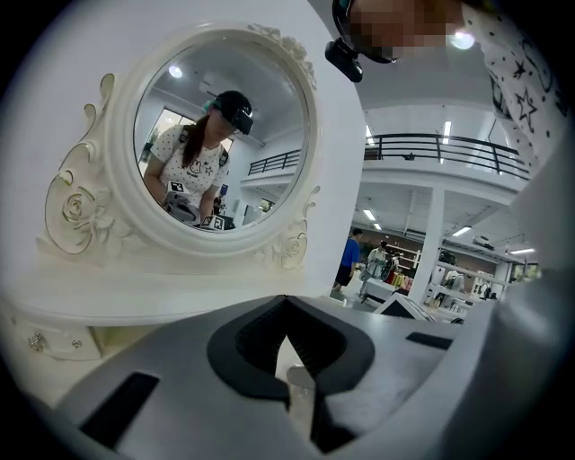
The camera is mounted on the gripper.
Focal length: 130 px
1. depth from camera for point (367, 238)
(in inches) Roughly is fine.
210 inches, roughly.
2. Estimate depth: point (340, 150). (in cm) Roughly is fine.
Looks like 56 centimeters.
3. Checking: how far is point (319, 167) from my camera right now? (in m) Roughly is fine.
The depth is 0.44 meters.
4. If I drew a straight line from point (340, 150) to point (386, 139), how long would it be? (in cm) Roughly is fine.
roughly 369 centimeters
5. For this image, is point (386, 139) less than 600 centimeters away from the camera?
yes
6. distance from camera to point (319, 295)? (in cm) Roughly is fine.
Point (319, 295) sits about 76 centimeters away.
